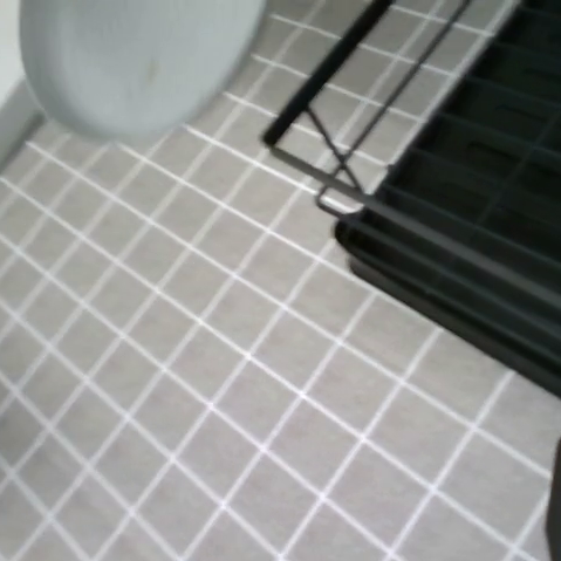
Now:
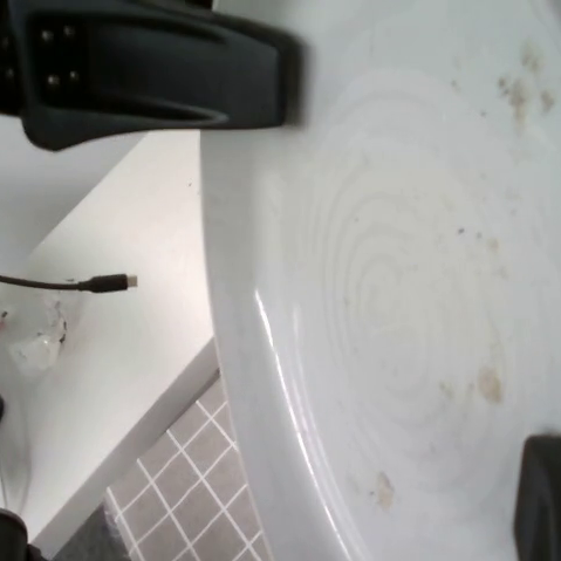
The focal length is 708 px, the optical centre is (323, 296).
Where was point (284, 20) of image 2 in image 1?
out of view
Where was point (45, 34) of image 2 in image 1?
out of view
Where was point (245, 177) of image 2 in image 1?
out of view
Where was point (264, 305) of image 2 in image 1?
out of view
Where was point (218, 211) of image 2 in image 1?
out of view
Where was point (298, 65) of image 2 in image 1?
out of view
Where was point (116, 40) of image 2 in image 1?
out of view
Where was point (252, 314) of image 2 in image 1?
out of view
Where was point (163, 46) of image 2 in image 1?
out of view
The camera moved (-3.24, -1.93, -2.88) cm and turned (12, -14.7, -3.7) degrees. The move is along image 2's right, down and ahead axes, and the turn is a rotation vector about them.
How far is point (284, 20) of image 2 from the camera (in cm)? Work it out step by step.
Match in image 1: out of view, so can't triangulate
Estimated depth: about 19.2 cm
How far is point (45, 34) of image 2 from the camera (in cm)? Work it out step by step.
Match in image 1: out of view, so can't triangulate
Estimated depth: about 18.2 cm
